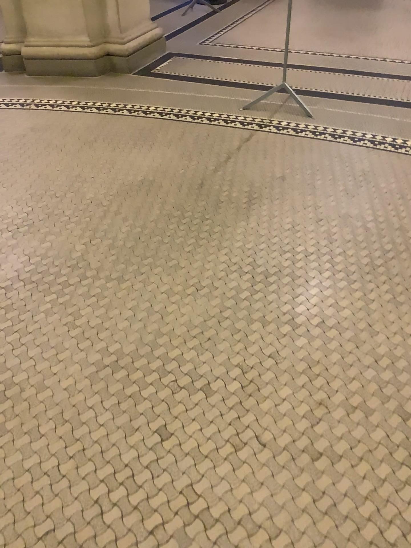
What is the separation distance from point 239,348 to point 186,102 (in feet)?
8.06

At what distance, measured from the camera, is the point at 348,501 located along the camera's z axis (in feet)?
4.00

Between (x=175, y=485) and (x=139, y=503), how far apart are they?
106 mm

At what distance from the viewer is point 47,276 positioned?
1.96 m

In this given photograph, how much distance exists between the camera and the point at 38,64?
4070 mm

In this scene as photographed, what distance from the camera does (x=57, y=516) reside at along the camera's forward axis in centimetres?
121

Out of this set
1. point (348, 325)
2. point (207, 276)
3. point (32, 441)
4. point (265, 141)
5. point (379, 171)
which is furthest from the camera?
point (265, 141)

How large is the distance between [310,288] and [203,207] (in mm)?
770

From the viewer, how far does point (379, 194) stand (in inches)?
94.7

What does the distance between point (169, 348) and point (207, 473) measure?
0.48 metres

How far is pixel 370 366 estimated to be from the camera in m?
1.56

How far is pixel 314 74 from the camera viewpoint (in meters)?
3.89

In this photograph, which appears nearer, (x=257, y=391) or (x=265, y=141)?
(x=257, y=391)

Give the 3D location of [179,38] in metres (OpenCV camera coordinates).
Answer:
(-0.27, -2.50, 4.95)

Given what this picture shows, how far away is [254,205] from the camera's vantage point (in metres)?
2.35

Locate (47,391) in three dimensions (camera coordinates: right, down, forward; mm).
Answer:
(-523, 410, 1507)

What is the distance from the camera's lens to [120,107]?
346 cm

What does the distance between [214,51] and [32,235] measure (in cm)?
319

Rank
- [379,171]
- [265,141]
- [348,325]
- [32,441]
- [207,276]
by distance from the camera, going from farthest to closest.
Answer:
1. [265,141]
2. [379,171]
3. [207,276]
4. [348,325]
5. [32,441]

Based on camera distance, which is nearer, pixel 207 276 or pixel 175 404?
pixel 175 404

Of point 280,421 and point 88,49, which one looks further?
point 88,49

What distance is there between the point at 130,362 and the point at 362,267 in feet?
3.45

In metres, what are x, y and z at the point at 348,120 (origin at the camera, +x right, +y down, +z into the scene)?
(1.01, -1.04, 3.18)
